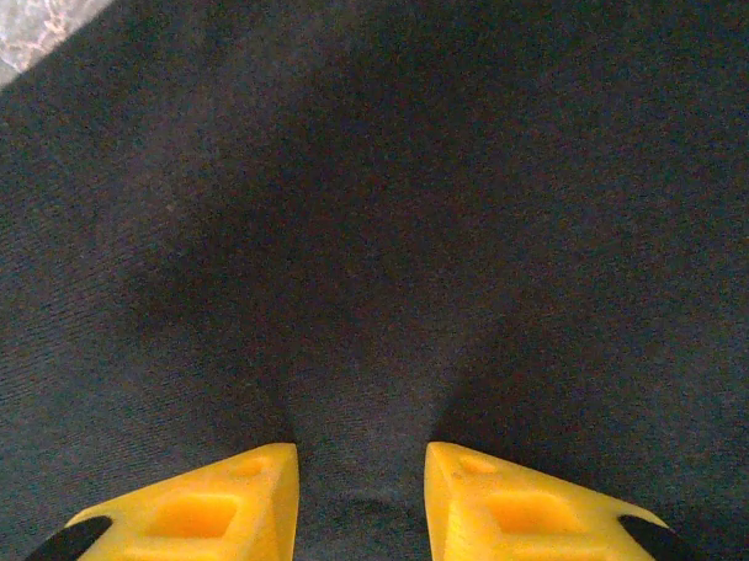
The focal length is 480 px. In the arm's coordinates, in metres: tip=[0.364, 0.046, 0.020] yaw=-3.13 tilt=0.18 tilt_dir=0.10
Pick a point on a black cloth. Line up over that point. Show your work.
Black cloth: at (352, 226)
Where the gripper would land: (365, 449)
Gap right in the picture ≈ -0.001 m
Gap up in the picture ≈ 0.047 m
Picture right, in the arm's axes = (cos(yaw), sin(yaw)) = (cos(-3.13), sin(-3.13)) = (-1.000, -0.012)
Picture up, in the arm's axes = (-sin(yaw), cos(yaw)) = (0.012, -1.000)
Move = gap right × picture right + gap up × picture up = -0.001 × (-1.000, -0.012) + 0.047 × (0.012, -1.000) = (0.002, -0.047) m
New position = tip + move = (0.364, 0.046) + (0.002, -0.047) = (0.366, -0.001) m
Distance to move = √(0.002² + (-0.047)²) = 0.047 m
Already lined up (within 0.02 m)? 0.047 ≥ 0.02, so no
